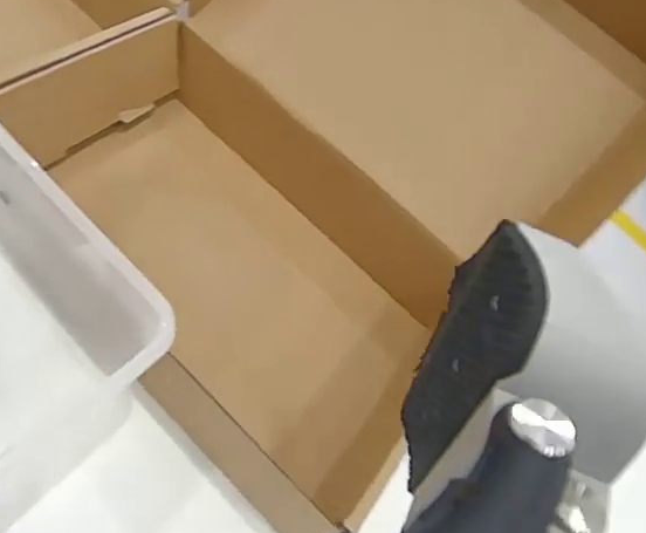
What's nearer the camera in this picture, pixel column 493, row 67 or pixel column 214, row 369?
pixel column 214, row 369
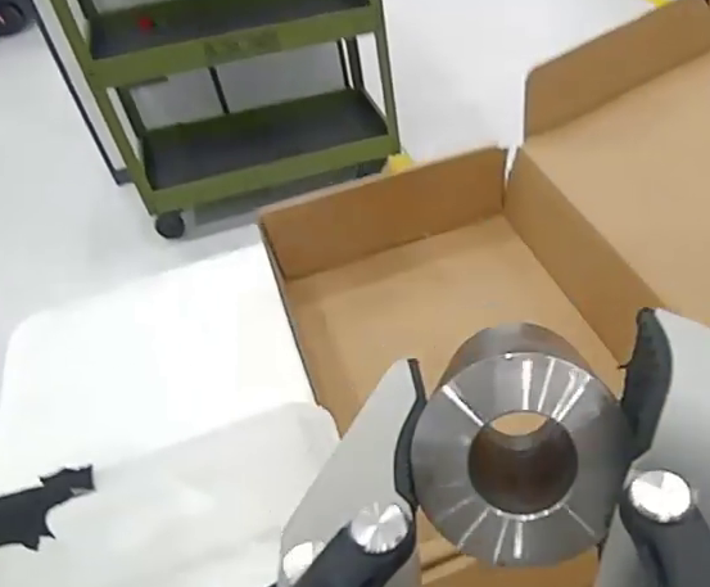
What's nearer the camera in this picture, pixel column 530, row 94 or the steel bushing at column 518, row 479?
the steel bushing at column 518, row 479
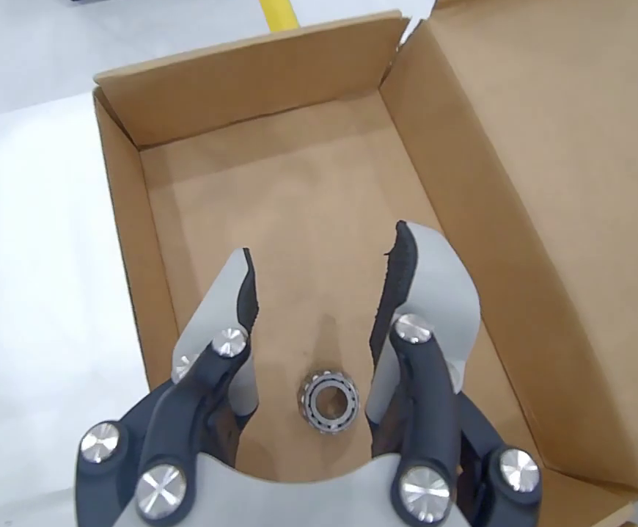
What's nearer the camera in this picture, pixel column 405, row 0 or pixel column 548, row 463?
pixel column 548, row 463
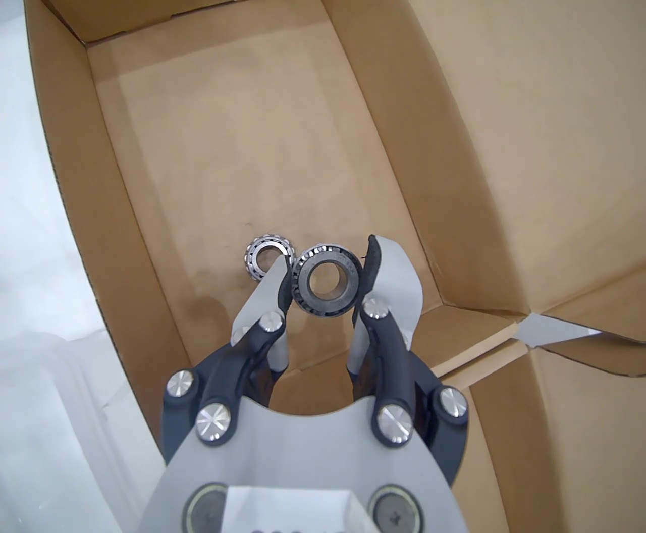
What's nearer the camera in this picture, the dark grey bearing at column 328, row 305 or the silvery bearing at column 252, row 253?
the dark grey bearing
